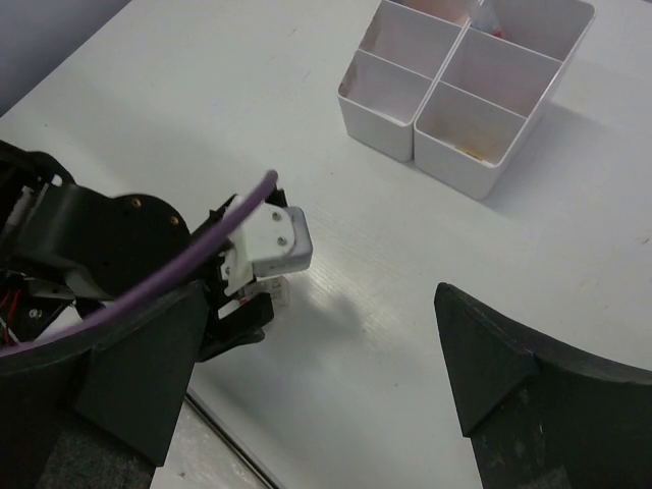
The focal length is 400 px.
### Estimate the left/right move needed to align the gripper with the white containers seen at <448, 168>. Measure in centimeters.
12.2 cm right

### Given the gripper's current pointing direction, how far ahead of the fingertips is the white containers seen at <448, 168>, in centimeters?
approximately 24.5 cm

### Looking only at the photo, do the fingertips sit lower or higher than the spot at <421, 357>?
higher

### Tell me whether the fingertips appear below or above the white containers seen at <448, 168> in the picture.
below

